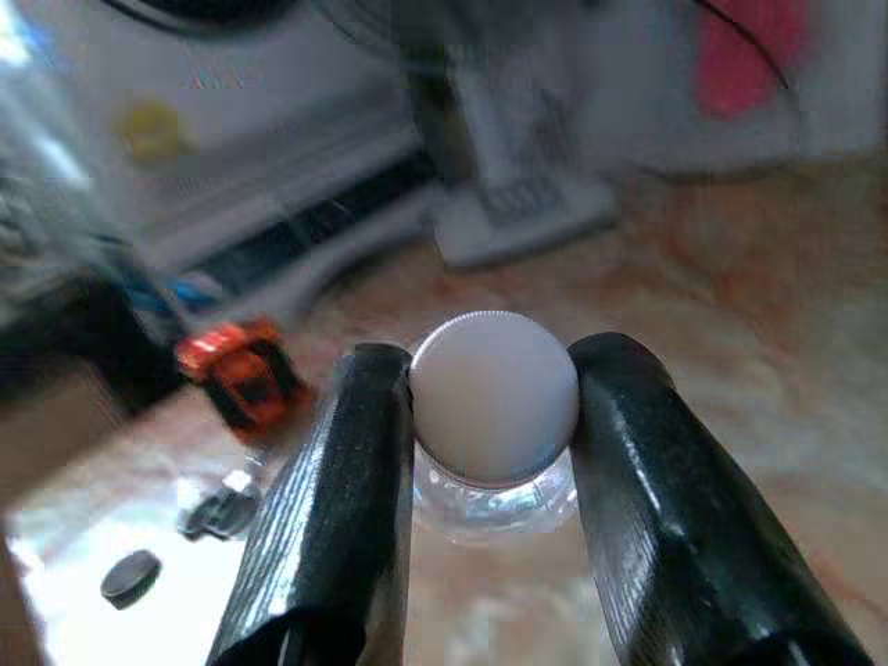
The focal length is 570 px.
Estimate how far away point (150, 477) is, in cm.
49.6
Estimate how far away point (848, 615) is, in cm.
24.3
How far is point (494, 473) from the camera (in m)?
0.09
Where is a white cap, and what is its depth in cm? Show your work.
Pixel: (494, 389)
Opposite edges: (484, 311), (506, 486)
Apparent size = sqrt((506 - 484)^2 + (486 - 311)^2) = 176 px
Real size ≈ 2.9 cm
Distance = focal length * real size / apparent size = 570 * 2.9 / 176 = 9.4 cm
